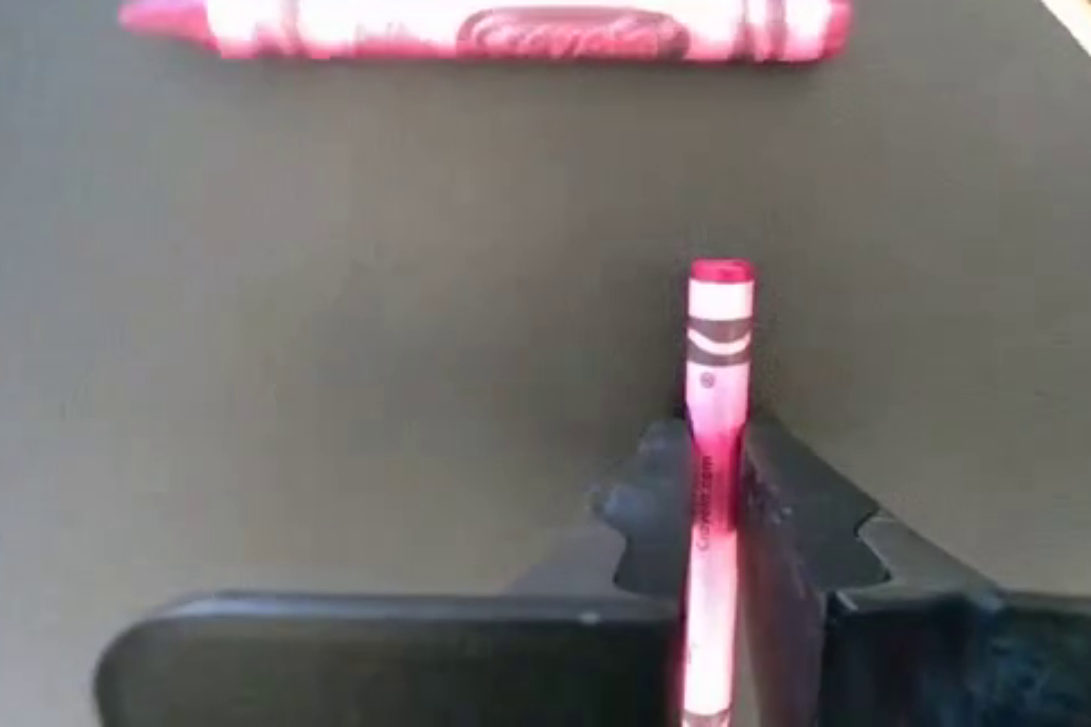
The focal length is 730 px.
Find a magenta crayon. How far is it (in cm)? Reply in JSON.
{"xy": [703, 23], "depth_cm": 9.3}
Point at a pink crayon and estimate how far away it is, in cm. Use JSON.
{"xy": [723, 283], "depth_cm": 9.5}
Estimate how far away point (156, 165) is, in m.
0.101
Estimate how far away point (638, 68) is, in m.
0.099
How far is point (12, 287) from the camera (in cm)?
10.5
